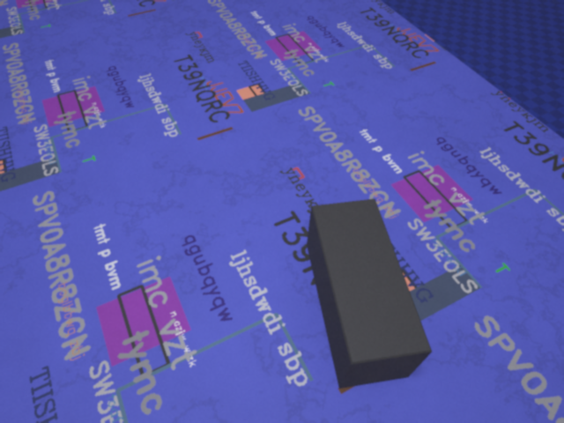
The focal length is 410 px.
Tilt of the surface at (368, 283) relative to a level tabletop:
0 degrees
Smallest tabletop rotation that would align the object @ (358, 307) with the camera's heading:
10 degrees
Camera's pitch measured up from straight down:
37 degrees
